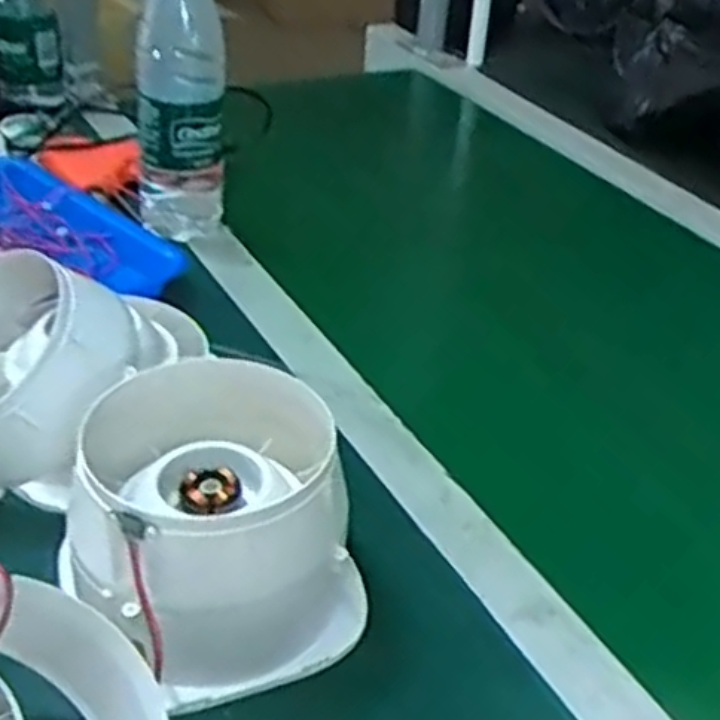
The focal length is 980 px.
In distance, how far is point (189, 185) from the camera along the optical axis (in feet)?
2.533

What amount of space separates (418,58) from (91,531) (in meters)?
0.897

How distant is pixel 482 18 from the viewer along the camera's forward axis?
117.9 centimetres

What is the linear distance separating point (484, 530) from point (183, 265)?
12.21 inches

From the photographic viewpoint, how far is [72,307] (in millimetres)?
502

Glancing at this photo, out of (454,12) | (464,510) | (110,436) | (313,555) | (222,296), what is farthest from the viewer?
(454,12)

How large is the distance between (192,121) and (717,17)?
0.496 meters

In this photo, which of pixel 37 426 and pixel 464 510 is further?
pixel 464 510

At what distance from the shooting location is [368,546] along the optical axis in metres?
0.469

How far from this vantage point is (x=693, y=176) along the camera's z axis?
965 millimetres

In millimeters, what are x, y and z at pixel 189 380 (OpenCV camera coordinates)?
(-84, 10, 486)

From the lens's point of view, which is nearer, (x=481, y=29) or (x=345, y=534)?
(x=345, y=534)

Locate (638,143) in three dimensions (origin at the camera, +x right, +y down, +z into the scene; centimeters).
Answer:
(28.3, -22.0, 97.1)

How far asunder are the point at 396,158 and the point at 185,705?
3.067 feet

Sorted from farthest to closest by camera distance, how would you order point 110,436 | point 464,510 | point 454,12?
point 454,12 → point 464,510 → point 110,436

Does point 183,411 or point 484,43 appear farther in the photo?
point 484,43

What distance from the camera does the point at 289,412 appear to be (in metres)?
0.513

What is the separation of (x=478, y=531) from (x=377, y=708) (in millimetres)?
116

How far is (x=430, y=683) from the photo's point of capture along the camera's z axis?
47.9 cm

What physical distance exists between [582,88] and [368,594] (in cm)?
72.9

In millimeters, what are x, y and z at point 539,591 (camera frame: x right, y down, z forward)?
(91, 118, 497)

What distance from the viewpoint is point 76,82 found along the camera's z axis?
1.007 m

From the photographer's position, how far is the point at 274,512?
16.20 inches
